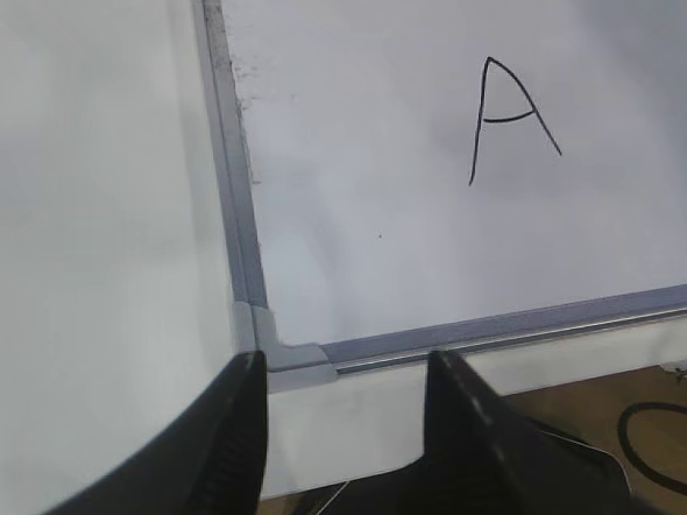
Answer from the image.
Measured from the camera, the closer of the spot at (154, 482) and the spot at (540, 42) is the spot at (154, 482).
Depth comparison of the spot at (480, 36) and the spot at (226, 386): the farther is the spot at (480, 36).
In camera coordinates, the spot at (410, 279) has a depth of 309 mm.
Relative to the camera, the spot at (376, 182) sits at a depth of 323 mm.
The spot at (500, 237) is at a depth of 323 mm.
